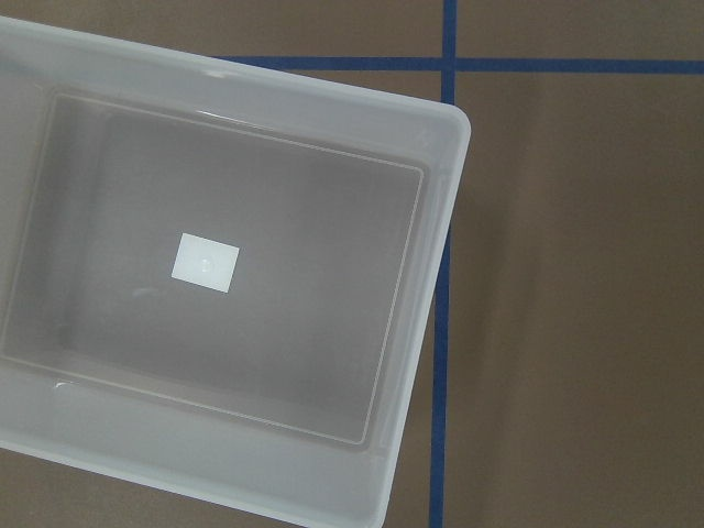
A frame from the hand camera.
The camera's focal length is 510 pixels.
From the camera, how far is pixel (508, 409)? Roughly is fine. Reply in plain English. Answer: Pixel (508, 409) sits about 37 cm away.
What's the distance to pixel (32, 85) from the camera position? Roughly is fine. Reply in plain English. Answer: 39 cm from the camera.
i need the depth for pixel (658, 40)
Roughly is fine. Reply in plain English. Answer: It's roughly 37 cm from the lens.
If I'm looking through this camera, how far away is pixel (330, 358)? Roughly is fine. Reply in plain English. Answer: 38 cm from the camera.
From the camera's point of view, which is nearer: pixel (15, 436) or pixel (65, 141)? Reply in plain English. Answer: That would be pixel (15, 436).
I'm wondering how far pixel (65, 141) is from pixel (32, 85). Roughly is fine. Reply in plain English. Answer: Roughly 5 cm in a straight line.
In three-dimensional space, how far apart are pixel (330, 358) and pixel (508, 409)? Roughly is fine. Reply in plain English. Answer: 13 cm or so.
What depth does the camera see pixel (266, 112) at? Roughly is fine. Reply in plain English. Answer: Approximately 36 cm.
